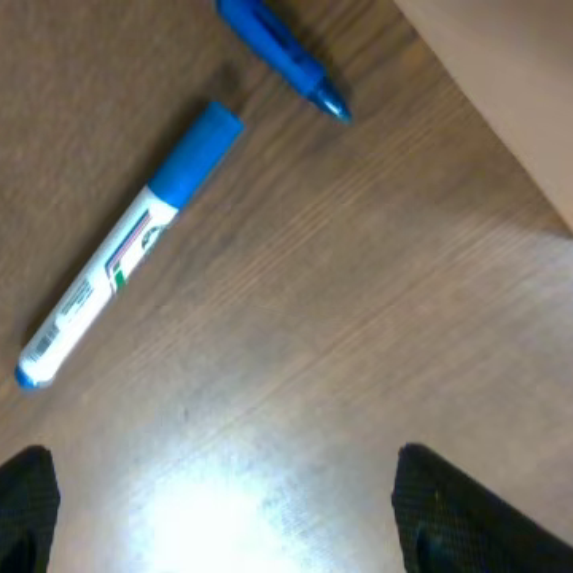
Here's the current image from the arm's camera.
[request] Tell me how much farther the gripper must advance to line up with the blue-and-white marker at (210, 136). I need it in m. Digits only.
[reply] 0.111
[request] End effector frame, image vertical: up or down toward the blue-and-white marker?
[reply] up
[request] Give me the side offset to the blue-and-white marker, measured from the fingertips. I need it in m. Digits only. Count right as positive.
[reply] -0.006
